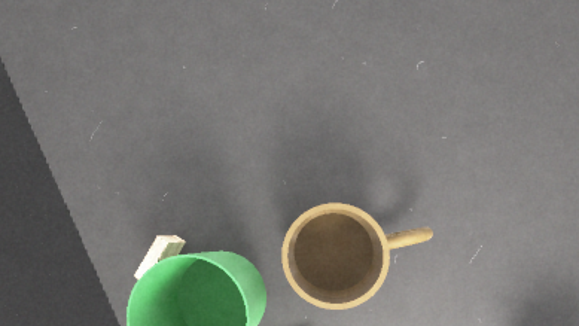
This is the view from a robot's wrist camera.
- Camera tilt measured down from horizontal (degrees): 81°
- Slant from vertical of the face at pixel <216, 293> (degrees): 90°
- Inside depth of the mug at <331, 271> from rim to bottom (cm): 7.8 cm
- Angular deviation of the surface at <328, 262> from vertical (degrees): 90°
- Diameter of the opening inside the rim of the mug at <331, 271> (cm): 7.0 cm
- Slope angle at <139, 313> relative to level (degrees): 90°
